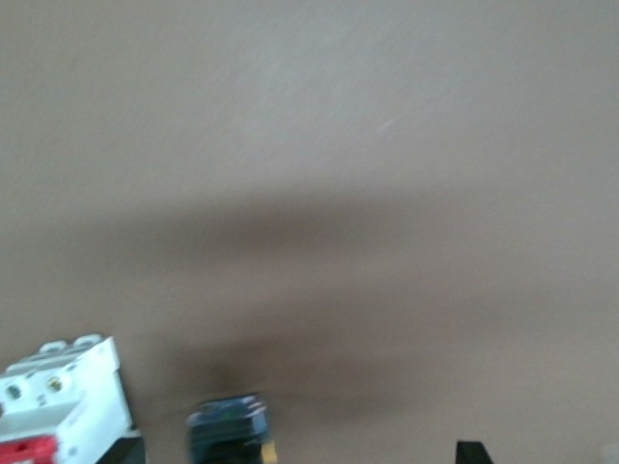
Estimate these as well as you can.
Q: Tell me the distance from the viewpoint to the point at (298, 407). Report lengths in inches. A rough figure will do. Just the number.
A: 11
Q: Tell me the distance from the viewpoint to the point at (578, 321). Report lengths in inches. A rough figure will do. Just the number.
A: 11
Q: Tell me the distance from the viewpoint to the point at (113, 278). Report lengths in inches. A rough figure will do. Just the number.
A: 10
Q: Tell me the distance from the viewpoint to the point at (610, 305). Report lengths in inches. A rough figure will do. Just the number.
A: 11
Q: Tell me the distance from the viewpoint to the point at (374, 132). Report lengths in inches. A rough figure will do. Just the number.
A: 10
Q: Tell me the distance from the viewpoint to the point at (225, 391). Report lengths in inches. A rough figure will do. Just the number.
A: 11
